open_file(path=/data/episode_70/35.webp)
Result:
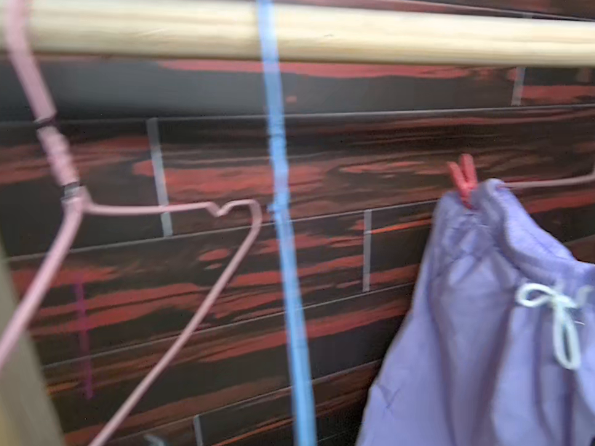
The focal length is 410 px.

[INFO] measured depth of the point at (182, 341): 488 millimetres
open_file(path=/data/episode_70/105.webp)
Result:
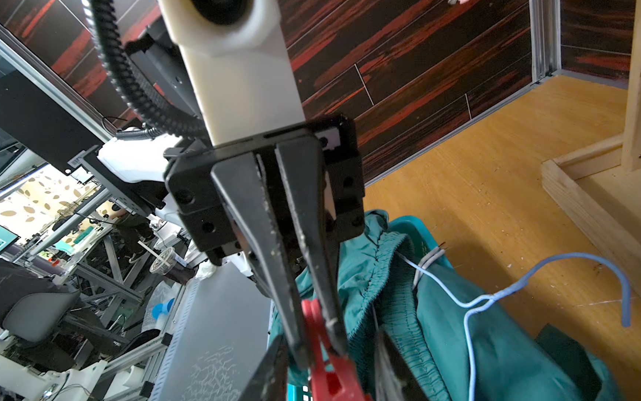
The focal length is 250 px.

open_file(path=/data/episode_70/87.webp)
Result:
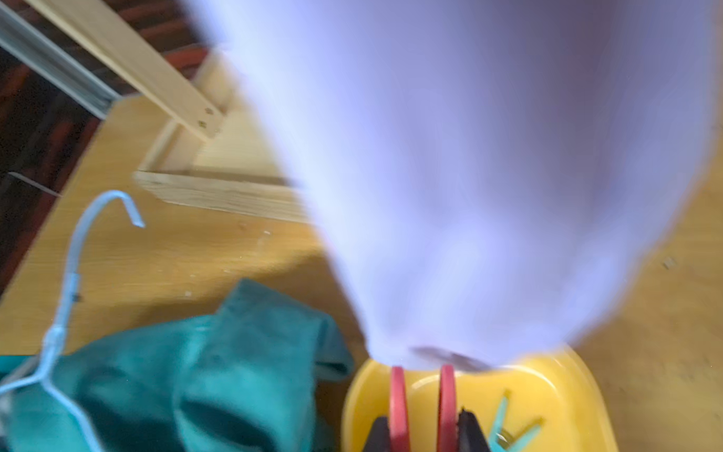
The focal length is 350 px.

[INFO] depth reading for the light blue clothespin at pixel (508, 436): 238 millimetres
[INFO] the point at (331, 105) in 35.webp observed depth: 448 millimetres
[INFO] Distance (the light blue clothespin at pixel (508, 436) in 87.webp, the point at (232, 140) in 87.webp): 487 millimetres
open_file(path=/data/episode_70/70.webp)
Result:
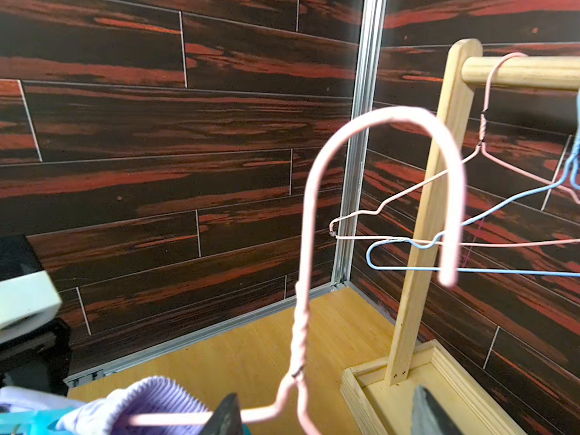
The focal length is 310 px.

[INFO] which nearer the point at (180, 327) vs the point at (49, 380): The point at (49, 380)
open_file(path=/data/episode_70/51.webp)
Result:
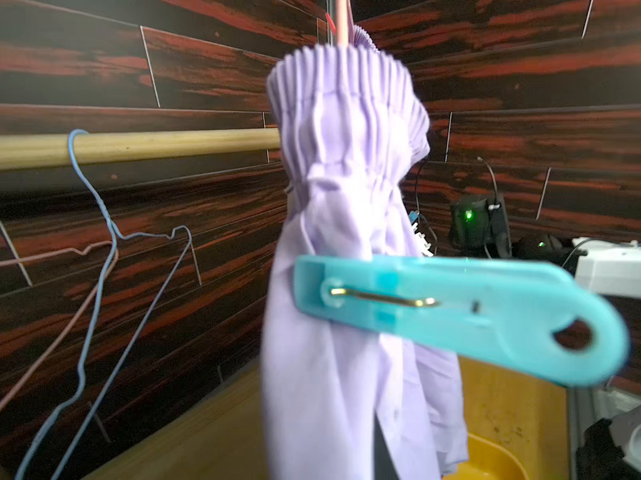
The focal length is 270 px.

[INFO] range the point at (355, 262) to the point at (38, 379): 602 millimetres
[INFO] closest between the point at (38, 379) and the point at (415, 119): The point at (415, 119)
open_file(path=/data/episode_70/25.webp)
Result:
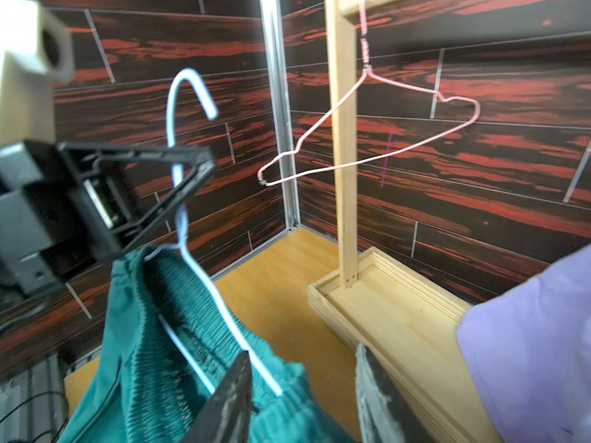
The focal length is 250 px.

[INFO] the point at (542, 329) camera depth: 402 millimetres
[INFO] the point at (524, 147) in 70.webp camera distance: 475 millimetres
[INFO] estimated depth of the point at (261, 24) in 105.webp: 92 millimetres
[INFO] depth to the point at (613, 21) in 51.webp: 434 millimetres
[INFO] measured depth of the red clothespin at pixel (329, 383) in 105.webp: 87 millimetres
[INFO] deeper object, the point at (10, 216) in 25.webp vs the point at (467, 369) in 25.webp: The point at (467, 369) in 25.webp
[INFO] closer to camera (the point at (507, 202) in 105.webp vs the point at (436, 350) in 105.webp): The point at (436, 350) in 105.webp
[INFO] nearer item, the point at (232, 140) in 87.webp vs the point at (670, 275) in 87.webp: The point at (670, 275) in 87.webp
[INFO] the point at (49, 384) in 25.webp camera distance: 518 millimetres
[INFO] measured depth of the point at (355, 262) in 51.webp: 79 millimetres
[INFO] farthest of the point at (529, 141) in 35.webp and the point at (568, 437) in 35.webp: The point at (529, 141) in 35.webp
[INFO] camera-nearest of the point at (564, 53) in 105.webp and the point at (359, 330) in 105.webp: The point at (359, 330) in 105.webp
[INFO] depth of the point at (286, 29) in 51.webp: 660 millimetres
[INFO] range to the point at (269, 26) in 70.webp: 636 millimetres
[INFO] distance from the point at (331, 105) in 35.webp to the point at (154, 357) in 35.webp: 321 millimetres
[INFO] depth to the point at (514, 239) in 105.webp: 400 millimetres
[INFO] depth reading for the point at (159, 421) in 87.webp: 232 millimetres
